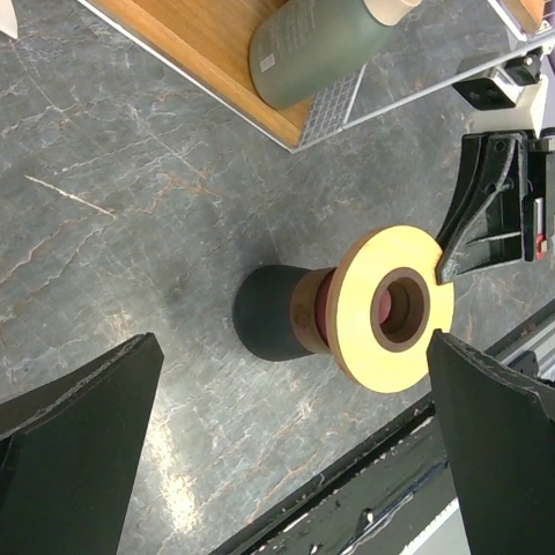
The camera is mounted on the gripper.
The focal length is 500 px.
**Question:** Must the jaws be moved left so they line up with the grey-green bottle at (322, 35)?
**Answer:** no

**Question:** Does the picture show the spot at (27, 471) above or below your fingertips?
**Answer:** below

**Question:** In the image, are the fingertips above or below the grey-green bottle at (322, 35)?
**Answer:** below

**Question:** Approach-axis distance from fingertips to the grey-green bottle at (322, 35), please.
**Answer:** roughly 31.0 centimetres

